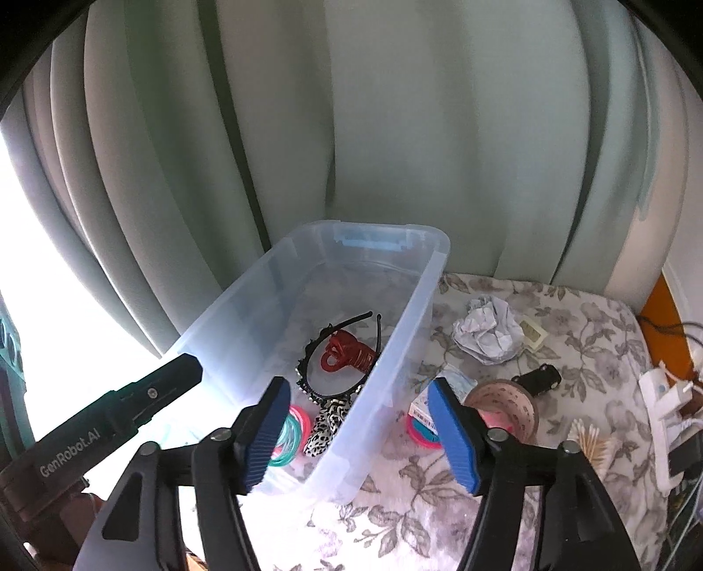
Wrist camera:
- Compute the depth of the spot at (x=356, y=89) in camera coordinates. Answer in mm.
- 249mm.
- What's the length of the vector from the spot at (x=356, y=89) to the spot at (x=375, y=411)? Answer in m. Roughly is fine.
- 0.34m.
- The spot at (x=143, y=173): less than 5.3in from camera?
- No.
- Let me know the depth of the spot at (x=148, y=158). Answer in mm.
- 177mm.
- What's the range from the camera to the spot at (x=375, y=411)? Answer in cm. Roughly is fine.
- 15cm.
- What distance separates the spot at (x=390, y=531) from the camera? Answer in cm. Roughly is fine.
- 20cm.
